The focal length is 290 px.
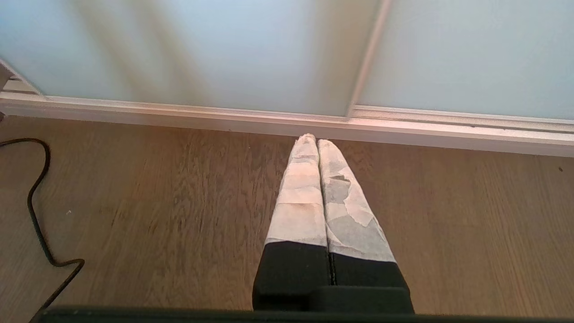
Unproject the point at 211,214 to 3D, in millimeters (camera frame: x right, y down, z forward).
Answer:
(-198, 136, 739)

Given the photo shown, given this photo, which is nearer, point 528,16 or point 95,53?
point 528,16

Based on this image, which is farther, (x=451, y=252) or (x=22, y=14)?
(x=451, y=252)

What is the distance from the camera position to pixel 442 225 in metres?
0.75

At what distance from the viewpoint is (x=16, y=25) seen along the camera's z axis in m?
0.58

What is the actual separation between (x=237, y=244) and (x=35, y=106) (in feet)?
2.31

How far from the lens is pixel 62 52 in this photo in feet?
2.08

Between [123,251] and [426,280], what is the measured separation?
2.425 feet

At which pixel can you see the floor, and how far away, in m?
[179, 202], 0.752 m

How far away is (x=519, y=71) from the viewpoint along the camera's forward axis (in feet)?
1.89

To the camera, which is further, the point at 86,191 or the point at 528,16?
the point at 86,191

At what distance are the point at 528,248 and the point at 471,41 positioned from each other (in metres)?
0.56

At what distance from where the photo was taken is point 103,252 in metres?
0.69

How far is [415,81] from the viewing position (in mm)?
622

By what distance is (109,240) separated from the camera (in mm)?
706

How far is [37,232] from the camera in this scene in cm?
70.7

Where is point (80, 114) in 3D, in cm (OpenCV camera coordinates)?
(-60.3, -13.7, 82.8)

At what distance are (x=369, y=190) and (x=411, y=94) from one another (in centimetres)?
26.7
